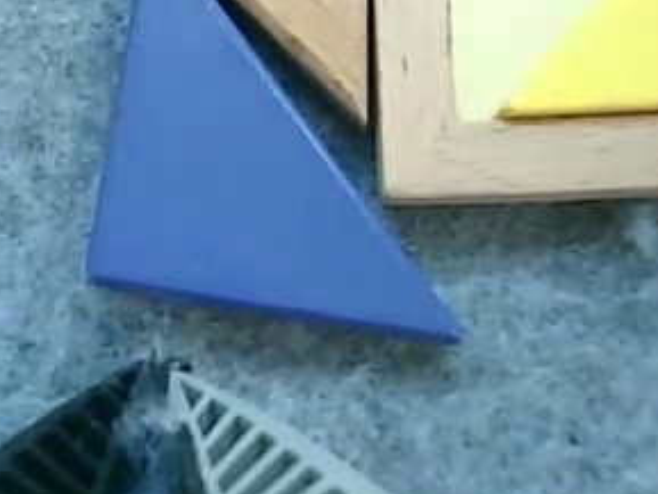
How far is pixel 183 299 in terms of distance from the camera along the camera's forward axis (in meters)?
0.124

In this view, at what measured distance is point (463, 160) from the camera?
0.124 m

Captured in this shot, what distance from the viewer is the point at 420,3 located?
0.126 metres

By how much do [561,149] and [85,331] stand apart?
63 millimetres

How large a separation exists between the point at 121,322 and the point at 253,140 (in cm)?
3.0

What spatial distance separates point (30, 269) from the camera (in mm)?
131

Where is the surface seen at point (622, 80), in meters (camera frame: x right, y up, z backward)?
(0.034, 0.019, -0.125)

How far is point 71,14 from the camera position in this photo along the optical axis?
0.134 m

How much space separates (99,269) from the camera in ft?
0.402

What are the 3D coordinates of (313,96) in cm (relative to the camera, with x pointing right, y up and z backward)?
(-0.2, 1.9, -13.2)

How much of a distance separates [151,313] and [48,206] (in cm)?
2.0

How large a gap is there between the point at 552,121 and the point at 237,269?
0.041m

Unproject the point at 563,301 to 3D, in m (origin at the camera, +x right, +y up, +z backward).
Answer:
(0.029, -0.007, -0.132)

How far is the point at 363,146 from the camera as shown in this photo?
0.132 m

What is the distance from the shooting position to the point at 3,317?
0.130 metres

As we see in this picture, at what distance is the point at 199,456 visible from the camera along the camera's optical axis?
107 millimetres

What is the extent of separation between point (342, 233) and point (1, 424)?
1.99 inches
